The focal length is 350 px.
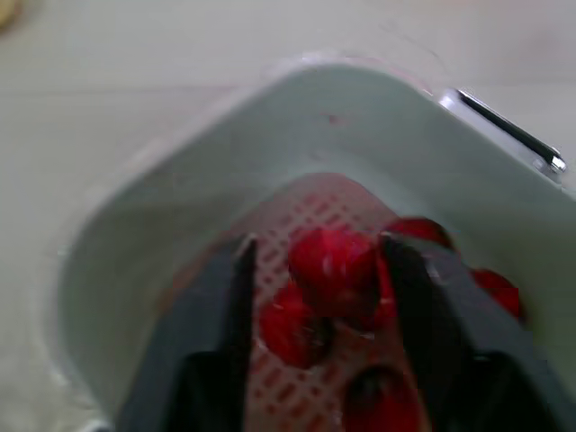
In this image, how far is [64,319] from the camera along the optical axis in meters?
0.10

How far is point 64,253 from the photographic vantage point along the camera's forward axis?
0.339 feet

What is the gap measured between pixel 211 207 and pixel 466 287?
0.338 ft

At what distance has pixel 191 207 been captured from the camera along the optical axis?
13.7 cm

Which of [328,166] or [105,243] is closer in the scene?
[105,243]

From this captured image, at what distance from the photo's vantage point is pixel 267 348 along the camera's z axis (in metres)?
0.13

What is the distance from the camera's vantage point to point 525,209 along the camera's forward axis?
0.12 metres

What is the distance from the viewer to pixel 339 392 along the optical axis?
13.1 cm

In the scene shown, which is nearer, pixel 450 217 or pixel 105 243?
pixel 105 243

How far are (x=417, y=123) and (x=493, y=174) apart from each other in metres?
0.03

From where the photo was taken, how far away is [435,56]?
238mm

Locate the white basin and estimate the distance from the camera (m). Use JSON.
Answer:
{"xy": [360, 118], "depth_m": 0.138}

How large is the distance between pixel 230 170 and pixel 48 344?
8.1cm

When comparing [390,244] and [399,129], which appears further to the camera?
[399,129]

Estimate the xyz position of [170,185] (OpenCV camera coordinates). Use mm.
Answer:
(-41, -10, 123)

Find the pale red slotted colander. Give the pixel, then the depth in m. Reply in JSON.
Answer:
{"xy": [296, 211], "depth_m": 0.164}

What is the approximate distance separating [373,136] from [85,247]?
0.359 feet

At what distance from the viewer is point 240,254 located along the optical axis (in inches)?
3.35

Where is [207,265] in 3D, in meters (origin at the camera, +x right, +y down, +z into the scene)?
(-0.018, 0.011, 0.080)
